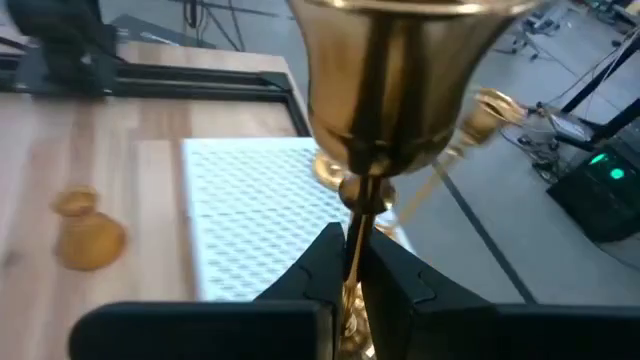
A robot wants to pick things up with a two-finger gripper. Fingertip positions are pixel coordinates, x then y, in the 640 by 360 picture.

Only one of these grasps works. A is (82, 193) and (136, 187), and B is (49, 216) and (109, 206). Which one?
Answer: B

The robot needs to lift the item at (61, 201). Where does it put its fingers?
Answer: [[55, 234], [110, 204]]

